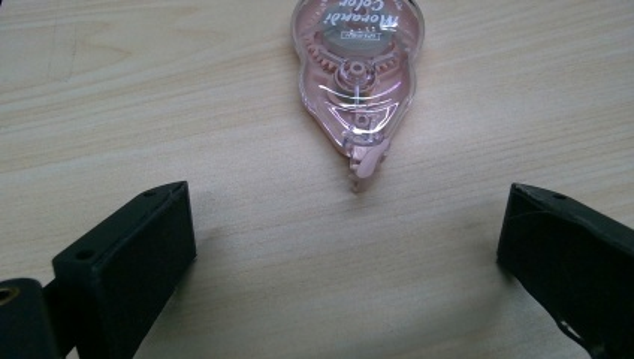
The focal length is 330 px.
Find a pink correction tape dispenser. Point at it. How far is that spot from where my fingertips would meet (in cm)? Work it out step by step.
Where the fingertips would meet: at (344, 201), depth ≈ 11.4 cm
Pink correction tape dispenser: at (358, 80), depth ≈ 11.3 cm
Ahead = object depth - fingertip depth = 11.3 - 11.4 = -0.1 cm
Right of the fingertips ≈ 0.5 cm
Down from the fingertips ≈ -4.2 cm
Total distance = √(ahead² + right² + down²) = √((-0.1)² + 0.5² + (-4.2)²) = 4.2 cm
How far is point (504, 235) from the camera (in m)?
0.09
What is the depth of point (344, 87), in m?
0.11
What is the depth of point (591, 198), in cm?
10.6
